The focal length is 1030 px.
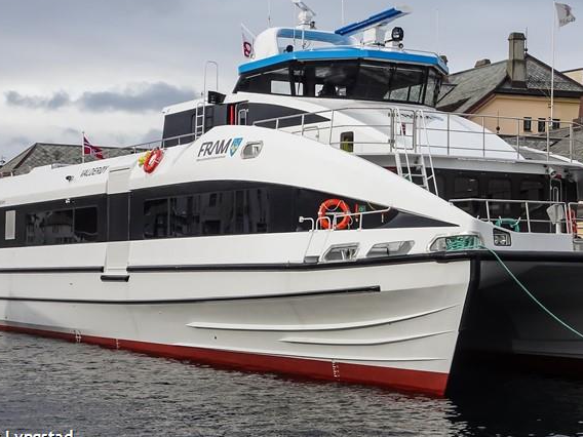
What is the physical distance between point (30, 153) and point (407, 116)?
159 feet

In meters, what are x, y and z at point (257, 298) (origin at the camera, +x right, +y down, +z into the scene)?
(-0.52, 1.20, 15.64)

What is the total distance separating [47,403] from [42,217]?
8.45 m

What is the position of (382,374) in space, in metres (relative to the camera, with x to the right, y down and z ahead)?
(1.27, 2.18, 14.43)

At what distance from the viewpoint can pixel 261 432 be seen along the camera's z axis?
12350 mm

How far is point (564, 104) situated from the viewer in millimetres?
48402

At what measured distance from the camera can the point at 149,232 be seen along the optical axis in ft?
60.9

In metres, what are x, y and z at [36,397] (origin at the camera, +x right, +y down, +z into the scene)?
(-3.63, 2.55, 14.95)

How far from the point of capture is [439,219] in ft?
44.9

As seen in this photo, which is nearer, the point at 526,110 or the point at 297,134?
the point at 297,134

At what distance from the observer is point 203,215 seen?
56.5ft

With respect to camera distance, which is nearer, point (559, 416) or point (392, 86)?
point (559, 416)

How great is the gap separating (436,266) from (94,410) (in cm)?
491

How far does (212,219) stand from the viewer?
17.0m

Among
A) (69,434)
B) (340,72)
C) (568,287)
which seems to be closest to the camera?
(69,434)

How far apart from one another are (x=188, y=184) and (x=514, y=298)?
5854 mm

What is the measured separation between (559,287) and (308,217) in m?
3.84

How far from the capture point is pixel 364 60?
18253 millimetres

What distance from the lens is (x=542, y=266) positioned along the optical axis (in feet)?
45.6

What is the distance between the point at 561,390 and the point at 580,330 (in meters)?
0.98

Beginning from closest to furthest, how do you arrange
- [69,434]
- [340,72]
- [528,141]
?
[69,434], [340,72], [528,141]

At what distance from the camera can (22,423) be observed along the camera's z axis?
1321 cm

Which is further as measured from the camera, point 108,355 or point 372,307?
point 108,355
